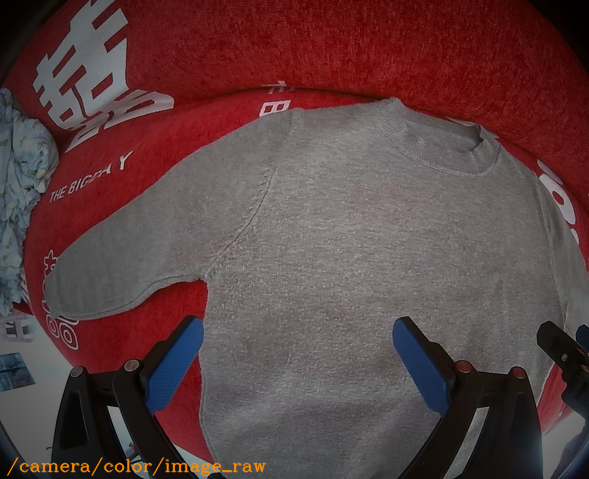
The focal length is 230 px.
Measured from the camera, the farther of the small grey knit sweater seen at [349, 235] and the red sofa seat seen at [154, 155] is the red sofa seat.
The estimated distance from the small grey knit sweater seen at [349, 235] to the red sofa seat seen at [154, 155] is 260 mm.
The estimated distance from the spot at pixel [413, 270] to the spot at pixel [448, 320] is 62 mm.
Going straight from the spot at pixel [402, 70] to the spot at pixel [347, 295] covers 228 mm.
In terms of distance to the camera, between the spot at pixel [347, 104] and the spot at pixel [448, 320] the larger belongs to the spot at pixel [347, 104].
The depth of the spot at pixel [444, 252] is 179 mm.
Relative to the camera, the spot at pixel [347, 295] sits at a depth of 178 mm.
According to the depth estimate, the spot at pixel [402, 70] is 157 mm from the camera.
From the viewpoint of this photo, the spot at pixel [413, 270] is 179 mm away.
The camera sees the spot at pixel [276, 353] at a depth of 170 mm.
